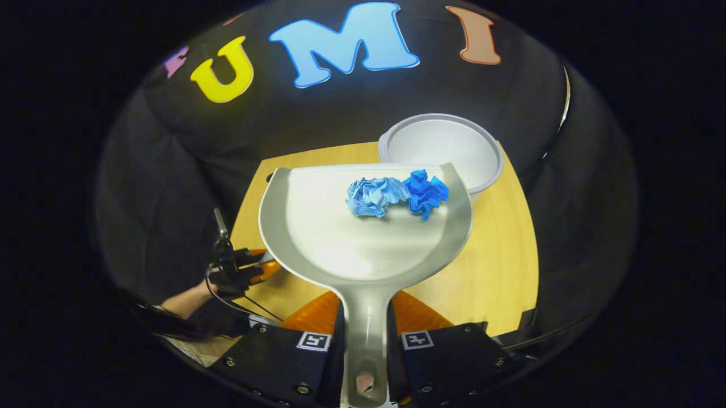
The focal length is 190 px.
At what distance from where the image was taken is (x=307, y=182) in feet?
0.617

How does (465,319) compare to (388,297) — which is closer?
(388,297)

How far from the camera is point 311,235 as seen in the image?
16.8 centimetres

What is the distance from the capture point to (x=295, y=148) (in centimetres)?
67.7

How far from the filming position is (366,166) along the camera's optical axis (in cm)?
18.6

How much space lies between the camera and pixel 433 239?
0.157 m

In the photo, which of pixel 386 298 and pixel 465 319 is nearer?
pixel 386 298

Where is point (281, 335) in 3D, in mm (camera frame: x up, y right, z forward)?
(-62, -37, 68)

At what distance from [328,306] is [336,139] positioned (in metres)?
0.649

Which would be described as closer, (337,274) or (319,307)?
(319,307)

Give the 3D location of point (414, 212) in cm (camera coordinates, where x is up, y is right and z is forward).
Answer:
(1.0, 5.2, 16.5)

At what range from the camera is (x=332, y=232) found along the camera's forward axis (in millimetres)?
169

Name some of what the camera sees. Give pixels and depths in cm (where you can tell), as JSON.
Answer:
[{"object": "desk", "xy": [499, 272]}, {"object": "dustpan", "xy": [340, 244], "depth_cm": 16.4}, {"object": "bin", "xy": [448, 144]}]

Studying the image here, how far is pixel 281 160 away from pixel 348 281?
732 mm

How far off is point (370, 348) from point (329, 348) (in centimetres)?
3.6

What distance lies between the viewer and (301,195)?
184 millimetres

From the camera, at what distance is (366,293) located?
0.116 meters
